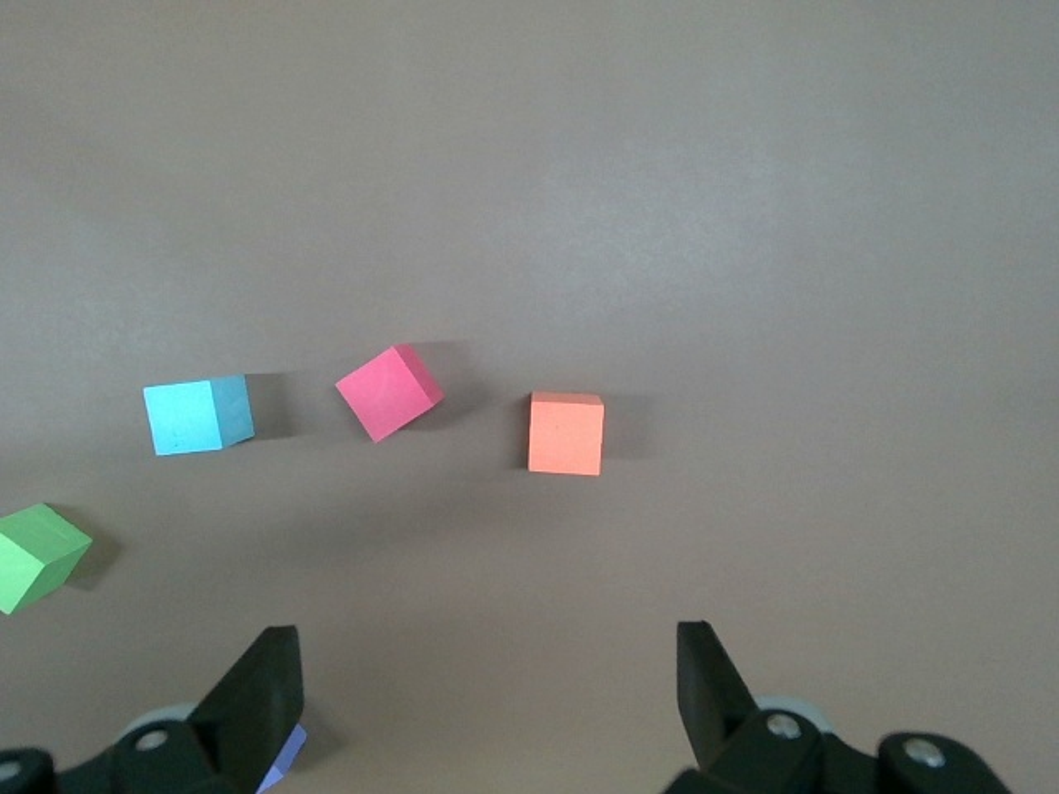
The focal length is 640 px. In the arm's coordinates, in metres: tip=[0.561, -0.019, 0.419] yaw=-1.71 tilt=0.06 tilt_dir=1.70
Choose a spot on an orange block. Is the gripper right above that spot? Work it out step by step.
Orange block: pixel (565, 420)
Spot straight below the gripper: (540, 415)
Offset right in the image: about 0.020 m
Offset up in the image: about -0.004 m
Image right, in the arm's axes = (cos(yaw), sin(yaw)) = (cos(-1.71), sin(-1.71)) = (-0.139, -0.990)
Image up, in the arm's axes = (-sin(yaw), cos(yaw)) = (0.990, -0.139)
Move = offset right * image right + offset up * image up = 0.020 * (-0.139, -0.990) + (-0.004) * (0.990, -0.139) = (-0.007, -0.019) m
Target = tip + move = (0.561, -0.019) + (-0.007, -0.019) = (0.554, -0.038) m
Length of the move = sqrt((-0.007)^2 + (-0.019)^2) = 0.02025 m
Lined up (within 0.02 m)? 0.02025 >= 0.02, so no
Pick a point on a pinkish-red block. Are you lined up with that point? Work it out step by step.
Pinkish-red block: pixel (391, 389)
Spot straight below the gripper: (540, 415)
Offset right in the image: about -0.120 m
Offset up in the image: about 0.022 m
Image right, in the arm's axes = (cos(yaw), sin(yaw)) = (cos(-1.71), sin(-1.71)) = (-0.139, -0.990)
Image up, in the arm's axes = (-sin(yaw), cos(yaw)) = (0.990, -0.139)
Move = offset right * image right + offset up * image up = -0.120 * (-0.139, -0.990) + 0.022 * (0.990, -0.139) = (0.038, 0.116) m
Target = tip + move = (0.561, -0.019) + (0.038, 0.116) = (0.599, 0.097) m
Length of the move = sqrt(0.038^2 + 0.116^2) = 0.122 m
Lined up (within 0.02 m)? 0.122 >= 0.02, so no
